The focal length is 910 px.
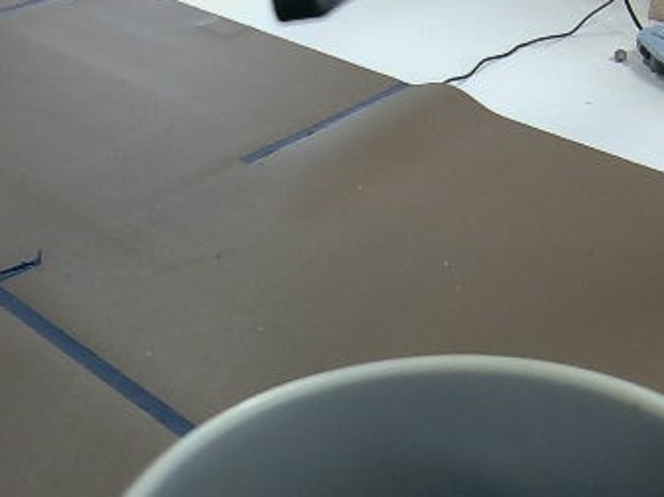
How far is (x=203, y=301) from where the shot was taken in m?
0.520

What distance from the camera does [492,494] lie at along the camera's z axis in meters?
0.140

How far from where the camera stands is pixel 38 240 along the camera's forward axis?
0.571 metres

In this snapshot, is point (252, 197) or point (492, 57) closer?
point (252, 197)

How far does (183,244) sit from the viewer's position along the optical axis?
1.873ft

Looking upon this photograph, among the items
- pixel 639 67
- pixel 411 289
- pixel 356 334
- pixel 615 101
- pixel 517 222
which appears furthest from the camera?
pixel 639 67

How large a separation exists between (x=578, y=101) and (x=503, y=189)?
0.417 metres

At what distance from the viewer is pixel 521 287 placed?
535 millimetres

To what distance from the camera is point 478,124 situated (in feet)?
2.353

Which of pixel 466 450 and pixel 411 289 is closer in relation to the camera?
pixel 466 450

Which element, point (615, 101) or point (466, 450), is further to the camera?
point (615, 101)

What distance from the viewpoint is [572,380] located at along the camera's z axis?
13.1cm

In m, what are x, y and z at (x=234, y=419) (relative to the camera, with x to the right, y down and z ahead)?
(-0.014, 0.025, 0.132)

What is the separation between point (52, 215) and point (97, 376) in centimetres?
17.0

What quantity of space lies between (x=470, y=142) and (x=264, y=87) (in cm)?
18.9

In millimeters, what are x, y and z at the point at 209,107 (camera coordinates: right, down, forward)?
(-99, -114, 736)

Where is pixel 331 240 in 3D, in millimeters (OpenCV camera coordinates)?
(-1, -5, 575)

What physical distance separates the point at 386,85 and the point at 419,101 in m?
0.041

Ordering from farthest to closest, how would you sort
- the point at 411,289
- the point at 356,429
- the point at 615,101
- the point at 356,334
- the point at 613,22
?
the point at 613,22, the point at 615,101, the point at 411,289, the point at 356,334, the point at 356,429

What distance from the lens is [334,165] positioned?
25.87 inches

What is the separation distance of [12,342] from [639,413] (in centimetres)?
42.2

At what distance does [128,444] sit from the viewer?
42.6 centimetres

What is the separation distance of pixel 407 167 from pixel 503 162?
7.2cm
